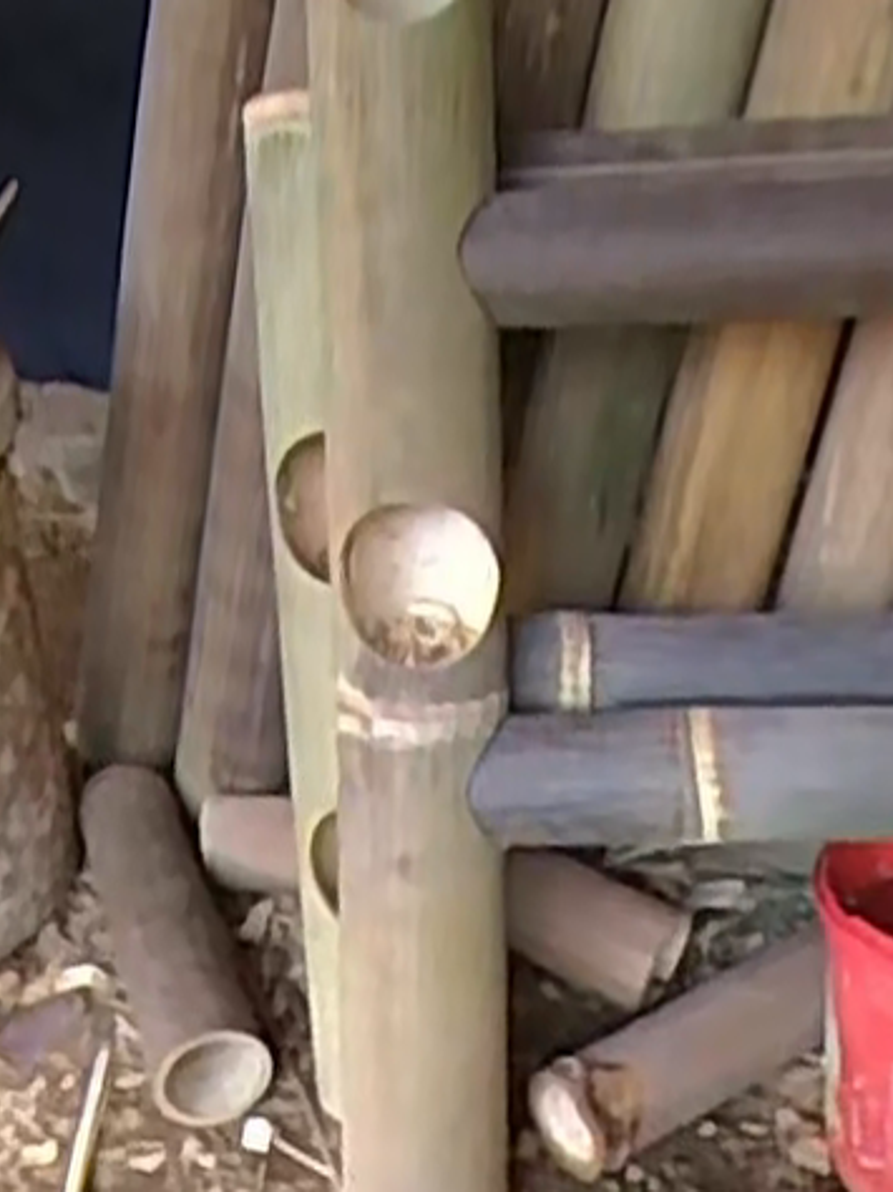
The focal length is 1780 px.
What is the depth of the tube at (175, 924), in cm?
99.8
